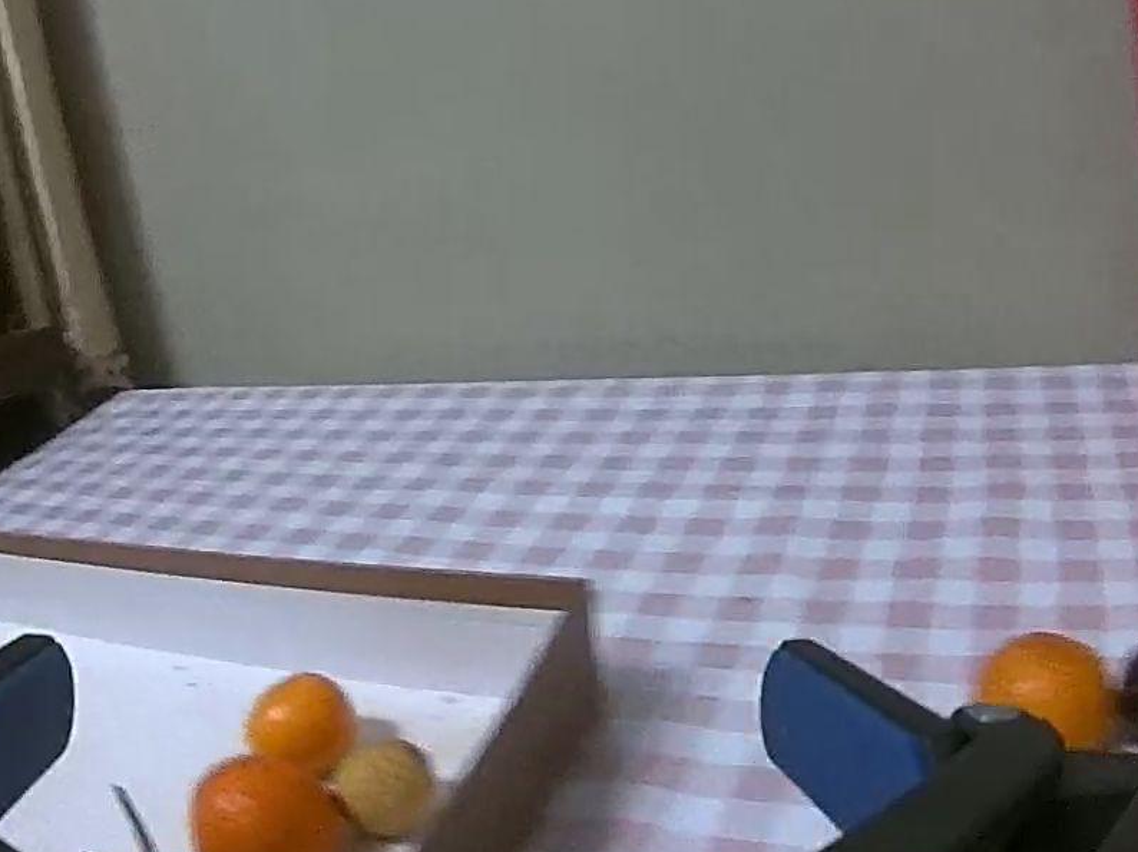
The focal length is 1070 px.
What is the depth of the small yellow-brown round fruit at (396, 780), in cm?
27.6
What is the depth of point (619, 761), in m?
0.285
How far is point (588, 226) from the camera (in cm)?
61.0
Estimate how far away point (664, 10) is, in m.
0.543
